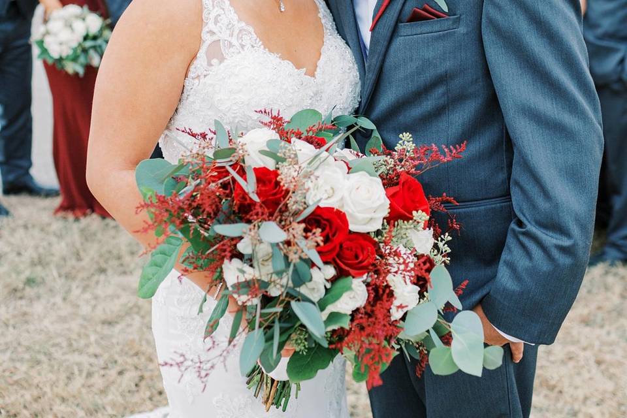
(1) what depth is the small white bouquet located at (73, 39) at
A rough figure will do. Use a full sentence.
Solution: The depth of the small white bouquet located at (73, 39) is 3.8 metres.
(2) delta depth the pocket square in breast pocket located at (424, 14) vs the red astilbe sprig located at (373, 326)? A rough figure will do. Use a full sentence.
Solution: The depth of the pocket square in breast pocket located at (424, 14) exceeds that of the red astilbe sprig located at (373, 326) by 0.3 metres.
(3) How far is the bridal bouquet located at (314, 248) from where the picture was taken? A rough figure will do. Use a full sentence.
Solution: Along the camera's viewing axis, the bridal bouquet located at (314, 248) is 1.3 metres out.
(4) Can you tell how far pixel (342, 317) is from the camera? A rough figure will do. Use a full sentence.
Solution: Looking through the camera, pixel (342, 317) is about 1.3 metres away.
